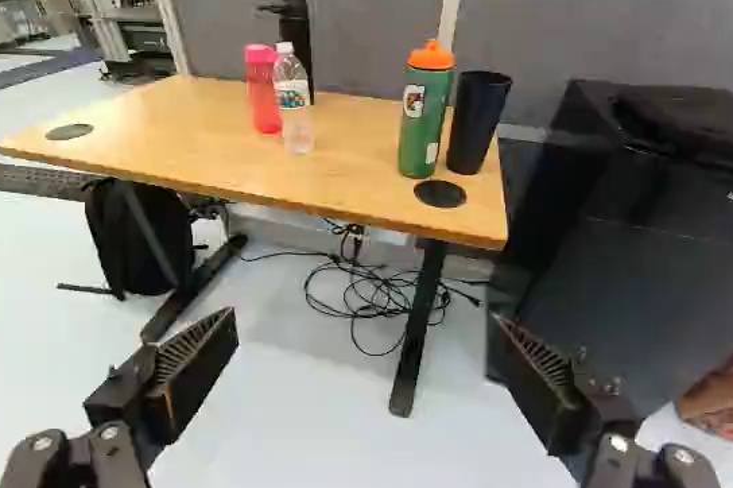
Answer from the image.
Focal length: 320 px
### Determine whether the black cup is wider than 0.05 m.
yep

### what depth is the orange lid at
~0.474 m

